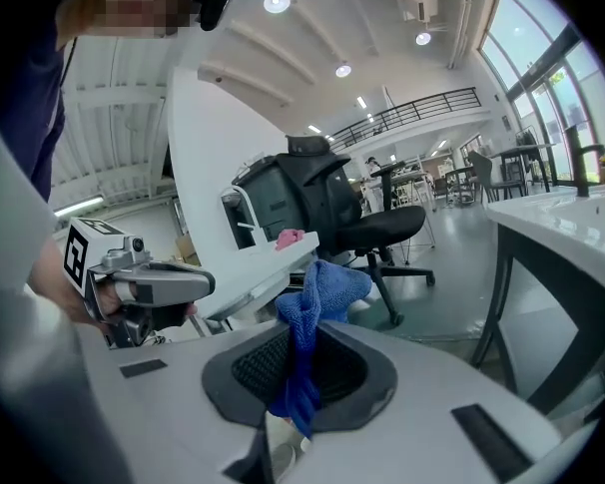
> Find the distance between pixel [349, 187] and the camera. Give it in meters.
The depth is 1.011 m.
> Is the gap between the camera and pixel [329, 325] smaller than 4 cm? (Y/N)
N
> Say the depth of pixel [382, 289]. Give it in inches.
25.7 in or so.
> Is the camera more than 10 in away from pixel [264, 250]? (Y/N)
Y
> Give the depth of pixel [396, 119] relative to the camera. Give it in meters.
3.965 m, roughly.
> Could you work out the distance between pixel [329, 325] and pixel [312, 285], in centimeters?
It comes to 3.1 cm.
